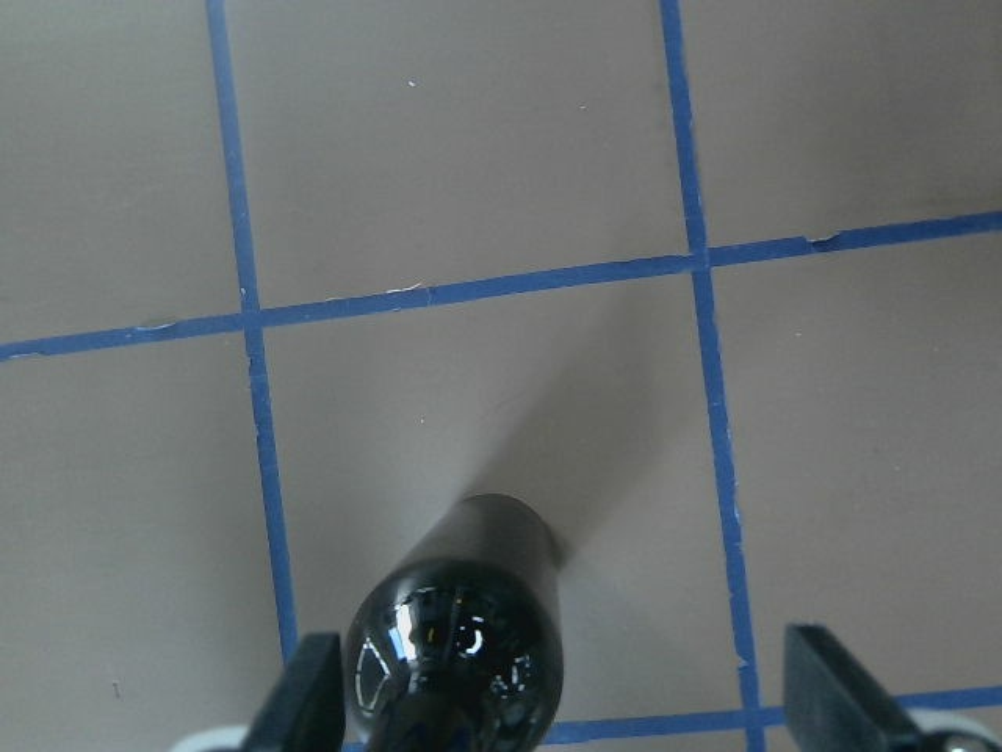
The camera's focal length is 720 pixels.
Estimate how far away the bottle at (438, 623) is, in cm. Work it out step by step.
Physical size ≈ 6.6 cm
Endpoints: (353, 623), (558, 623)
Size in the image = 558 - 353 = 205 px
Distance from the camera = focal length × physical size / size in the image = 720 × 6.6 / 205 = 23.2 cm
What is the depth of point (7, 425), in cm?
40.5
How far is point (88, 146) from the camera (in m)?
0.399
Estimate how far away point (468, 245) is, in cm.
38.3
